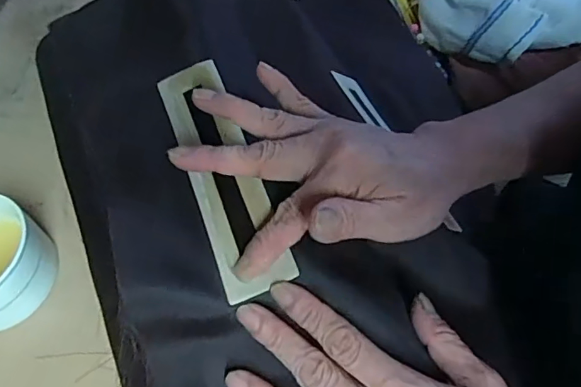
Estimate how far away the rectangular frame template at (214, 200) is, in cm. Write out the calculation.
Opposite edges: (177, 71), (266, 292)
Real size ≈ 14.9 cm
Size in the image = sqrt((266 - 177)^2 + (292 - 71)^2) = 238 px
Focal length ≈ 480 px
Distance from the camera = focal length * real size / size in the image = 480 * 14.9 / 238 = 30.1 cm
